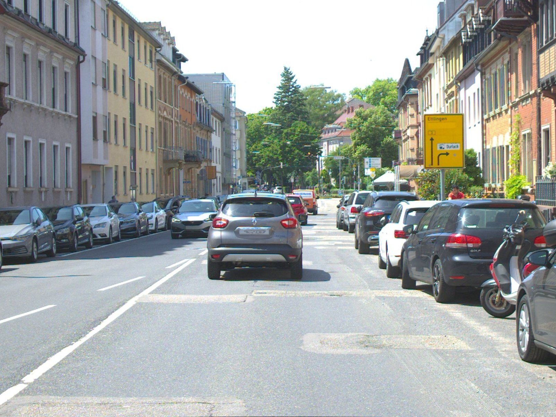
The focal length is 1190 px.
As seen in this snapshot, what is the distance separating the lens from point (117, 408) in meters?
8.97

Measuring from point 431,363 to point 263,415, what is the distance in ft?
10.8

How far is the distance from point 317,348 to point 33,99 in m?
34.4

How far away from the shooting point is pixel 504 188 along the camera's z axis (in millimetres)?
52734

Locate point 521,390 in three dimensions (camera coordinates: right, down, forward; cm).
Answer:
(202, 150, 990)

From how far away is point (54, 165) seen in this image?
48.9 meters

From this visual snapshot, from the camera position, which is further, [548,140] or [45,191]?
[45,191]

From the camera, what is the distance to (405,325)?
49.4 ft

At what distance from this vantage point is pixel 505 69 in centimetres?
5279

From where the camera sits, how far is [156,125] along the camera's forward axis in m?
76.8

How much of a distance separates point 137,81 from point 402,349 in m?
58.5

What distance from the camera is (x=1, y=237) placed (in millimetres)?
26828

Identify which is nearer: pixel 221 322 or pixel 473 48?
pixel 221 322

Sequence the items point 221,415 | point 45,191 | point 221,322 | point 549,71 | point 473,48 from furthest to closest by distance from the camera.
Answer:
point 473,48 → point 45,191 → point 549,71 → point 221,322 → point 221,415

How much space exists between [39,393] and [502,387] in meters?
3.85

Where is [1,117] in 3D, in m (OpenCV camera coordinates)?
(-8.69, -2.85, 37.41)

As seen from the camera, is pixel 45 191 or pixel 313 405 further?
pixel 45 191

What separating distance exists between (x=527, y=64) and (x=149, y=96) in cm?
3221

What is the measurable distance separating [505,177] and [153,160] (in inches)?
1133

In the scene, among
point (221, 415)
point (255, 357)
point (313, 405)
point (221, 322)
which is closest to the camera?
point (221, 415)

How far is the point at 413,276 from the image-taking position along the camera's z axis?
1948cm

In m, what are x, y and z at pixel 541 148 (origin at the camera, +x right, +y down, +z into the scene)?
(9.11, -2.05, 41.22)

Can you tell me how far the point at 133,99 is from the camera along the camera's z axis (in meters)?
67.5
